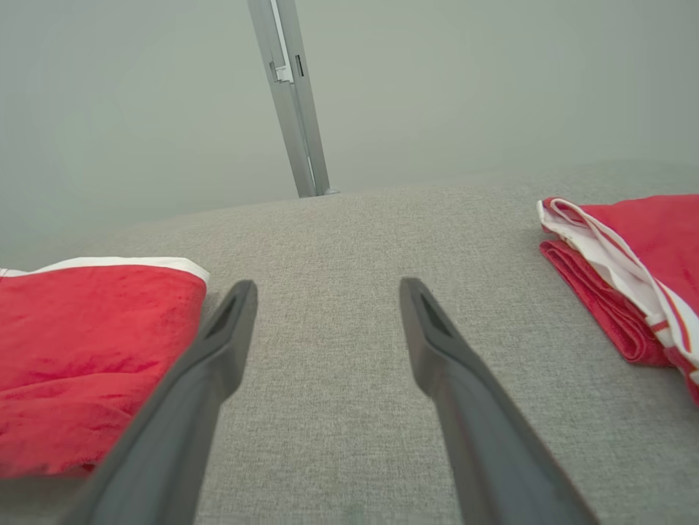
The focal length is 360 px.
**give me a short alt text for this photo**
robot gripper over a grey surface between folded fabrics

**Find the distance between the garment at (31, 364) and the camera. (Unit: mm)**
186 mm

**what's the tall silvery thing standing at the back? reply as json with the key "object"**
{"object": "metal post"}

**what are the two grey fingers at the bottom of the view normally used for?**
they're used for gripping and picking things up.

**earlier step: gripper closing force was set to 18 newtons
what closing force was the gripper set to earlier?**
the gripper closing force was set to 18 newtons.

**Which lies at the greater depth: point (104, 191) or point (47, 20)?**
Point (104, 191)

